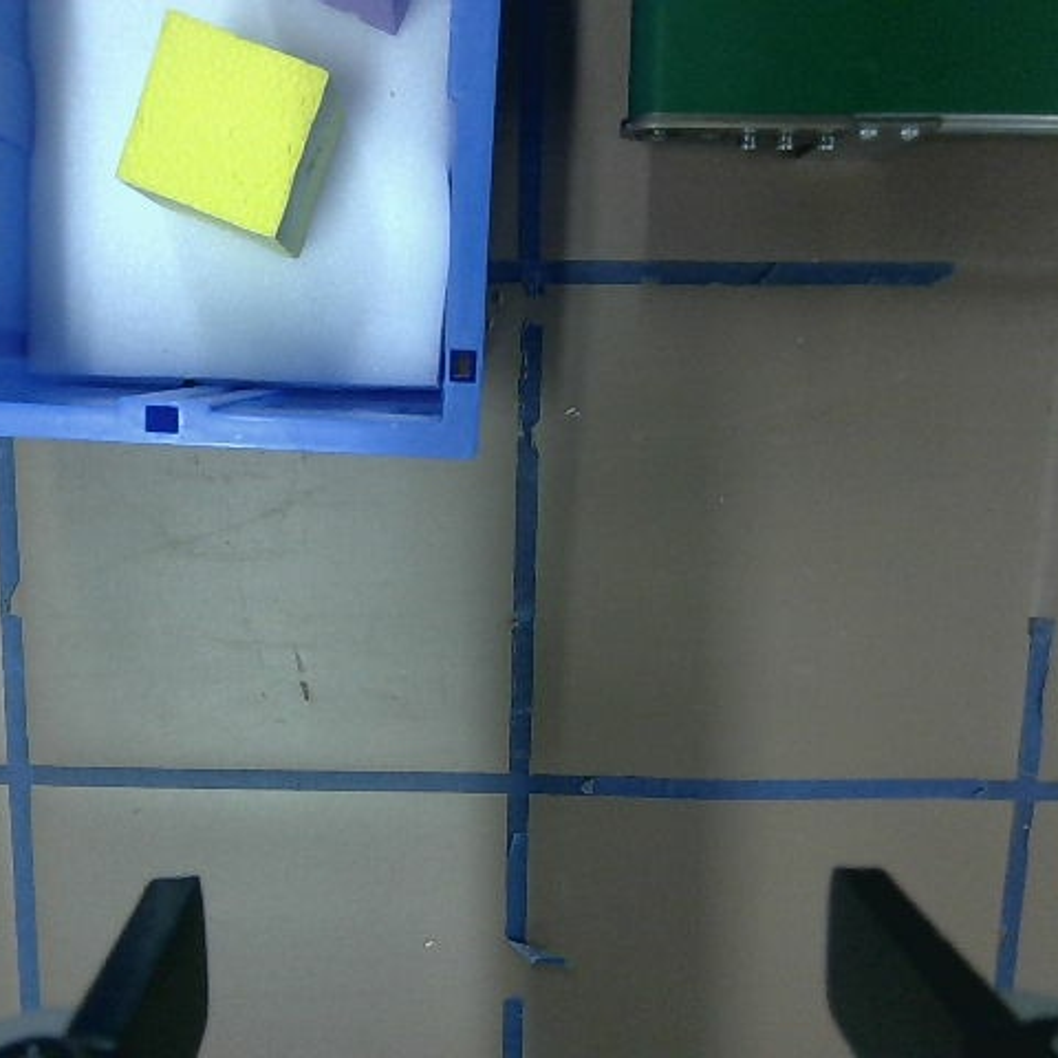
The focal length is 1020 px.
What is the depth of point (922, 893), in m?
0.498
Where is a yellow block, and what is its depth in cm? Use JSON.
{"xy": [225, 155], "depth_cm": 35.9}
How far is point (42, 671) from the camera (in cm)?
49.2
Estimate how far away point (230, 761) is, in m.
0.497
